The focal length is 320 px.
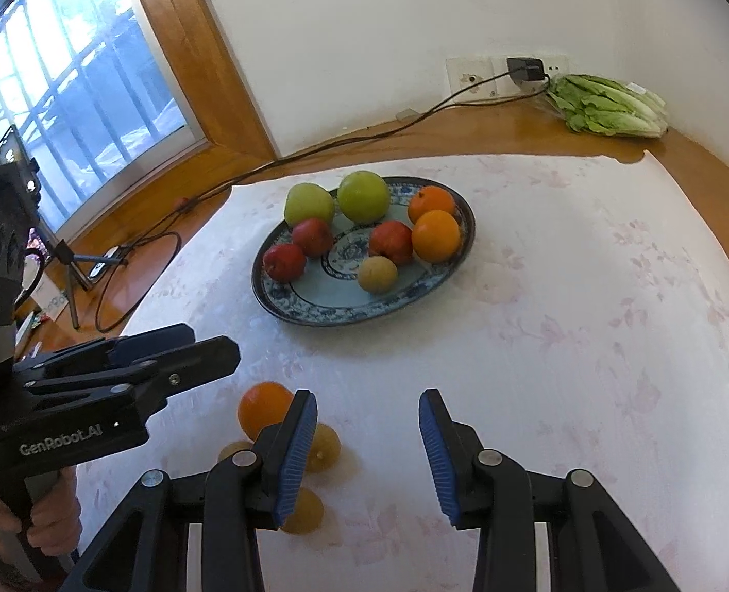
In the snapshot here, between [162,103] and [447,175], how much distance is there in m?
0.76

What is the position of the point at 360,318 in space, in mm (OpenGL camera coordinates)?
(-2, -13, -183)

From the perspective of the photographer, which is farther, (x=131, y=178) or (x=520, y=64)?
(x=131, y=178)

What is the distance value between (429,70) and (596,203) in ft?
1.29

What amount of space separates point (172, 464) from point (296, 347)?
0.404 feet

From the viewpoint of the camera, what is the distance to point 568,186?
0.798ft

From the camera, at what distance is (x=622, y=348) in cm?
13.4

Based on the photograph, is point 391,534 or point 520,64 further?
point 520,64

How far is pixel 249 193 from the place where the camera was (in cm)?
43.0

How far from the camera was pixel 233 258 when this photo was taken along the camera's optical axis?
0.31m

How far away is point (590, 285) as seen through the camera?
0.17 metres

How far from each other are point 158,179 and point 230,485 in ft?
2.03

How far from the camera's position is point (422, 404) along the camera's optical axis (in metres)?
0.11

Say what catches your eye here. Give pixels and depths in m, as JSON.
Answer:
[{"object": "plate", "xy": [318, 308], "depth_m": 0.214}]

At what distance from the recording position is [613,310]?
15.1 cm

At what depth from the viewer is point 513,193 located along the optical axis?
0.26m

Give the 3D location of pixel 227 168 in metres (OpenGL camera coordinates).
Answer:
(-0.245, 0.231, -0.500)

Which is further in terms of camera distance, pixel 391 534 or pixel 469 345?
pixel 469 345
